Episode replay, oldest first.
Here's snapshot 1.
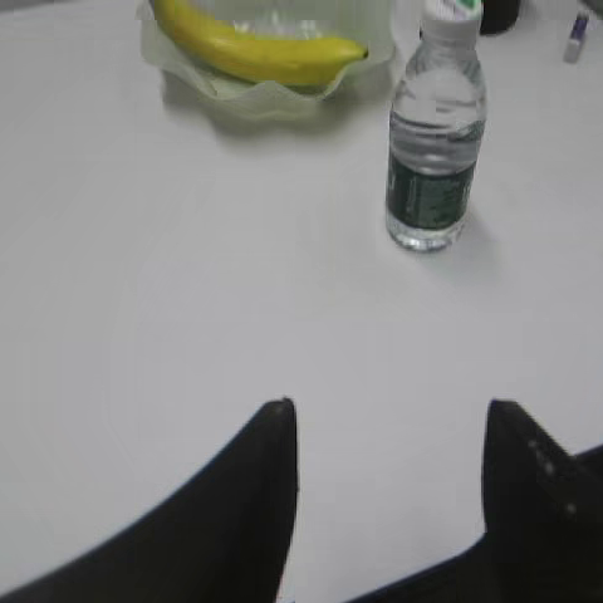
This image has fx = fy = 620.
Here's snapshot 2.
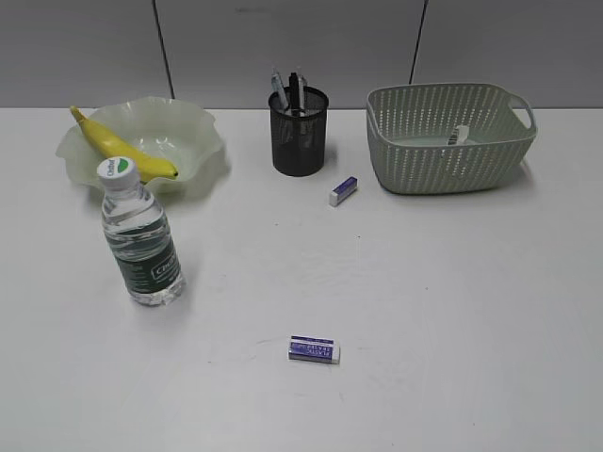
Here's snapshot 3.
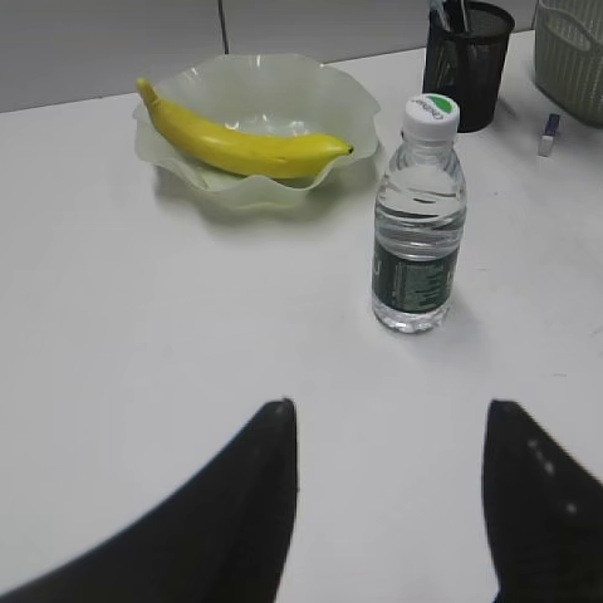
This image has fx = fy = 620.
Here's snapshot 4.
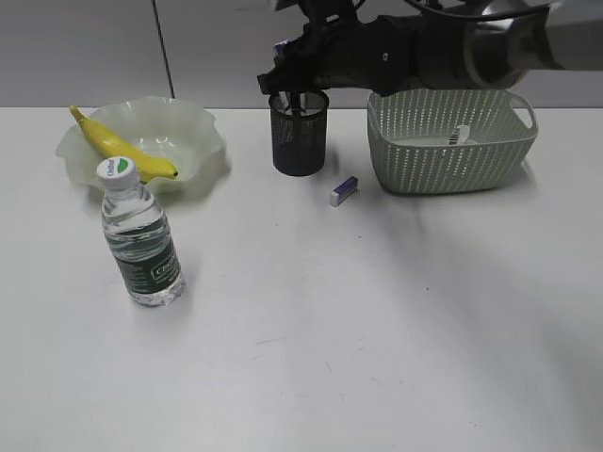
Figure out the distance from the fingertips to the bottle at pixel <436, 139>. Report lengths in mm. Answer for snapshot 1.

About 272 millimetres.

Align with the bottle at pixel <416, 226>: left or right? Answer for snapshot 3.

Right.

